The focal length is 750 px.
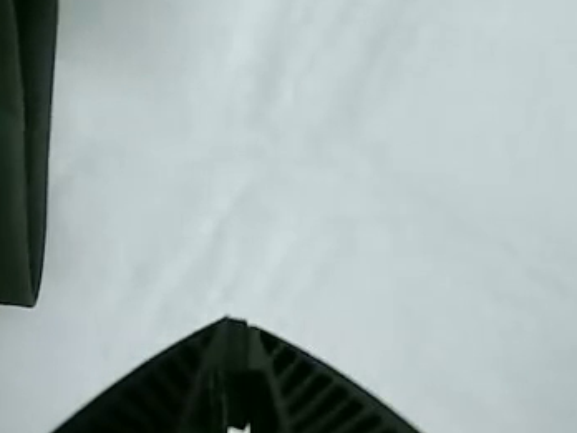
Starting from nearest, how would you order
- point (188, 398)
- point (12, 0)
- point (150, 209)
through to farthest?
point (188, 398) → point (12, 0) → point (150, 209)

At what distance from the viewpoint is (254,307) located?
18.7 cm

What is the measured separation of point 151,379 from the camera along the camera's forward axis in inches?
4.43

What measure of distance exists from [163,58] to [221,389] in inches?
3.01

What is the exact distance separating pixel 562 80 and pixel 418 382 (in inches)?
3.32

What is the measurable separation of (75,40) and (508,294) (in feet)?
0.386

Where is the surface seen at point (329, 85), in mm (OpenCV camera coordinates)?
(9, -28, 164)

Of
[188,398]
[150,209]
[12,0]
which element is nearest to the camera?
[188,398]

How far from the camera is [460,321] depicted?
0.621ft

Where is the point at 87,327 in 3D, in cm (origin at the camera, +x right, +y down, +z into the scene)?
(-5.1, 2.8, 18.9)

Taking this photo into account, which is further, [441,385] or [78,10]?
[441,385]

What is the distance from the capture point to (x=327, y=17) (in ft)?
0.518

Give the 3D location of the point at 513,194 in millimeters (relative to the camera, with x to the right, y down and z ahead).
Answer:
(53, -5, 176)

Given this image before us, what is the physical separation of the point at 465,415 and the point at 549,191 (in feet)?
0.218

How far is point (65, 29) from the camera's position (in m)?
0.158

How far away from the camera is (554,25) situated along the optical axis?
0.160 m

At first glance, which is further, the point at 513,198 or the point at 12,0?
the point at 513,198

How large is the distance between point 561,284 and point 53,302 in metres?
0.126

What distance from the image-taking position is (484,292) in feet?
0.611

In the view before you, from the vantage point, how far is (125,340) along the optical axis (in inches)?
7.49

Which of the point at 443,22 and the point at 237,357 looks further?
the point at 443,22

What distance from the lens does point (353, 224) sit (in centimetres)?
17.8

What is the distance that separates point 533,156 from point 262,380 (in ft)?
0.297
